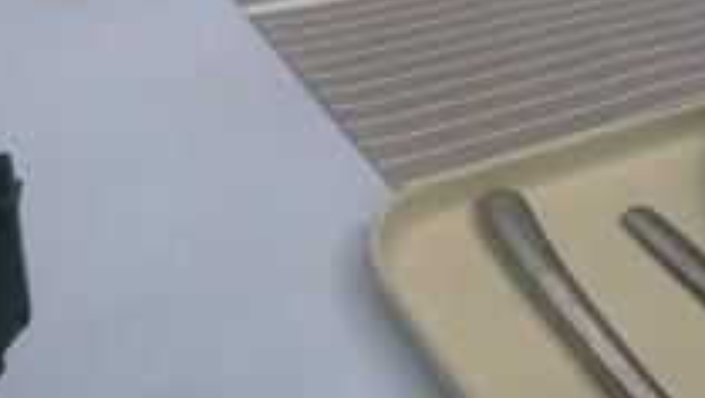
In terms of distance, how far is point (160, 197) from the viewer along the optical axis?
0.25m

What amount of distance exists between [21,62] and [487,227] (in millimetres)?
210

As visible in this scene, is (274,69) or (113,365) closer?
(113,365)

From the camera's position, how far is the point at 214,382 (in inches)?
7.73

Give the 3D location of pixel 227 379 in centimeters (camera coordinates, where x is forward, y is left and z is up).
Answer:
(19.7, 3.4, -4.8)

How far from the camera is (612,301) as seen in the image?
0.733ft

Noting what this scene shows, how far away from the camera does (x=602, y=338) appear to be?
20.8 cm

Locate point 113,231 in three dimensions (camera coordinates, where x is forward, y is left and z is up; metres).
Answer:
(0.235, 0.078, -0.010)

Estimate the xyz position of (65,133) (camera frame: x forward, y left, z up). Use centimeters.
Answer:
(27.2, 10.9, 2.5)

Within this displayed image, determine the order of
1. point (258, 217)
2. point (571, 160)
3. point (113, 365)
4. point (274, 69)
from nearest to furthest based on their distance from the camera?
point (113, 365) < point (258, 217) < point (571, 160) < point (274, 69)

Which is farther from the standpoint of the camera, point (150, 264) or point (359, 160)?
point (359, 160)

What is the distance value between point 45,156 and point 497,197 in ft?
0.53

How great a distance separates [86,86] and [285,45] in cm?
9.0

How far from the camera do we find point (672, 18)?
1.232 ft

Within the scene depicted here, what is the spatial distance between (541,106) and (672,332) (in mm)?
118

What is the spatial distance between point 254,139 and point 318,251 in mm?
63

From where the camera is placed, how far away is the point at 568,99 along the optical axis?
311 mm

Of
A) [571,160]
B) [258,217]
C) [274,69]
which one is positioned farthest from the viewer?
[274,69]

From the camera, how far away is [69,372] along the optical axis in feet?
0.64

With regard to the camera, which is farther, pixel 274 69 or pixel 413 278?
pixel 274 69

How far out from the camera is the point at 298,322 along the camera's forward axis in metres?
0.21

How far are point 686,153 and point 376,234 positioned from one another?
137 millimetres

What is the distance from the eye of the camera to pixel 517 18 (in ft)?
1.20
